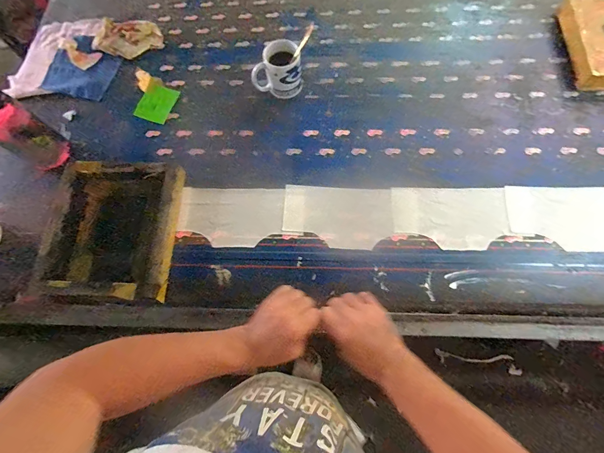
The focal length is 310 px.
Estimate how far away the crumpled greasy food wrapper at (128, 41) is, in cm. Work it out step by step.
Edges: (92, 40), (164, 43)
True size: about 19.3 cm
Apparent size = sqrt((164 - 92)^2 + (43 - 40)^2) = 72 px
Depth = focal length * true size / apparent size = 310 * 19.3 / 72 = 83.1 cm
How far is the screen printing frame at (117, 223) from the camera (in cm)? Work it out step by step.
Edges: (29, 291), (183, 169)
True size: about 41.0 cm
Apparent size = sqrt((183 - 29)^2 + (291 - 169)^2) = 196 px
Depth = focal length * true size / apparent size = 310 * 41.0 / 196 = 64.8 cm
